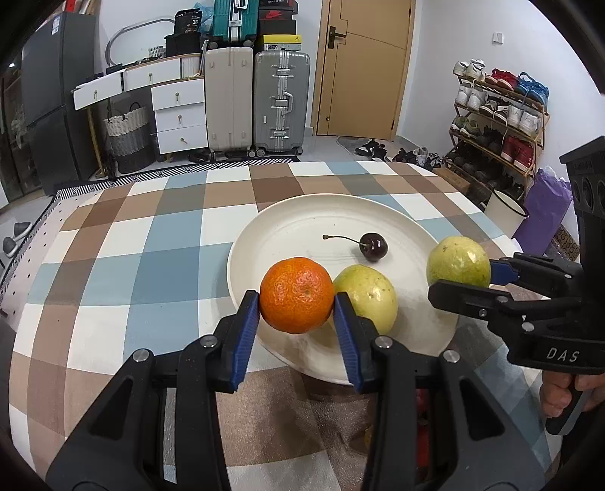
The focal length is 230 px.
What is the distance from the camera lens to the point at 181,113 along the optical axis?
118.9 cm

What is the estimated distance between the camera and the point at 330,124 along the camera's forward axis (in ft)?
6.431

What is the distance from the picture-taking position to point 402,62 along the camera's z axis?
5.241 ft

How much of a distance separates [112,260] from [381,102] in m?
2.383

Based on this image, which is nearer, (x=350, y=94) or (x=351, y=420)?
(x=351, y=420)

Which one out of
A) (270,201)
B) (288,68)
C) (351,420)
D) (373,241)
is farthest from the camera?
(288,68)

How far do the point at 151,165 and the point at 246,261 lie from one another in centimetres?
165.2

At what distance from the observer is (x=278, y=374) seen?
5.26 inches

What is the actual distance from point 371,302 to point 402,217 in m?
0.143

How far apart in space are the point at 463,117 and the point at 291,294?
1.771 metres

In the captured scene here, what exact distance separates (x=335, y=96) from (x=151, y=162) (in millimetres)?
1615

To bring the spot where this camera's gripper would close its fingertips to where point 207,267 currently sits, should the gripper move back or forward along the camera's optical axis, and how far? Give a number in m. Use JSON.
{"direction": "forward", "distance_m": 0.068}

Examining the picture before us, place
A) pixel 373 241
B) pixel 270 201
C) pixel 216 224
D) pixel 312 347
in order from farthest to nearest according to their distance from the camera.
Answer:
pixel 270 201, pixel 216 224, pixel 373 241, pixel 312 347

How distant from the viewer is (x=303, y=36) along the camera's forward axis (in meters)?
1.360

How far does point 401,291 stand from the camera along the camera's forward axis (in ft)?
0.616

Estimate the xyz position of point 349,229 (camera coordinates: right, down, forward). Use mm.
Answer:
(57, -7, 244)

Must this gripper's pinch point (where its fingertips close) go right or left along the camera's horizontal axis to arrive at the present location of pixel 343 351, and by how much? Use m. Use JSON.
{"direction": "right", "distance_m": 0.021}

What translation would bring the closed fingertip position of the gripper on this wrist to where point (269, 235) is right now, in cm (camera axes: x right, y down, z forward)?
(-2.5, -3.6, 8.6)

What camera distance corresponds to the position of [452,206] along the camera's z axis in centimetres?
32.6

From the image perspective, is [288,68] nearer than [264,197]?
No

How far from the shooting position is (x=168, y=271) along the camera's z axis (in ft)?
0.622

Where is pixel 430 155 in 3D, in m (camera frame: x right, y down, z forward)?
(1.080, -0.652, 1.571)

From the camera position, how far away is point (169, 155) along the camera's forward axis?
1.396 m

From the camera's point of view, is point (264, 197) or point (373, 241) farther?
point (264, 197)

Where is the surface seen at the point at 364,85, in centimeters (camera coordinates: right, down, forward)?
(63.0, -138.1, 174.7)

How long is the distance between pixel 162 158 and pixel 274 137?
32.53 inches

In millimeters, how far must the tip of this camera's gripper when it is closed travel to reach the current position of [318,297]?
23
